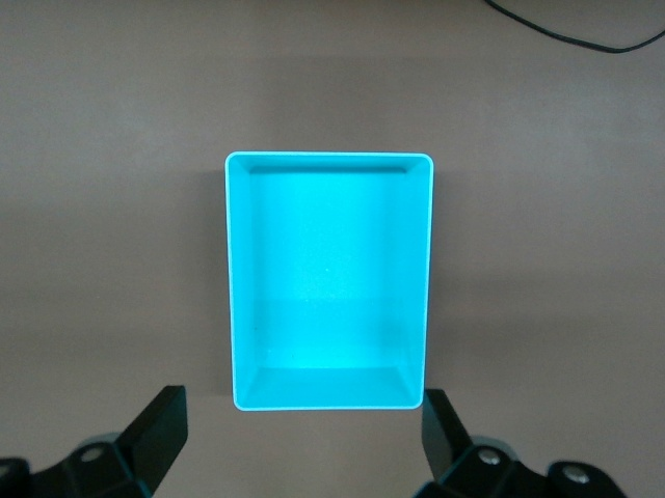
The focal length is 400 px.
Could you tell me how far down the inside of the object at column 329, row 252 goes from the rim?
4 inches
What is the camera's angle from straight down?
8 degrees
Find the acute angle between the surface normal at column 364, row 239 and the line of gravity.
0 degrees
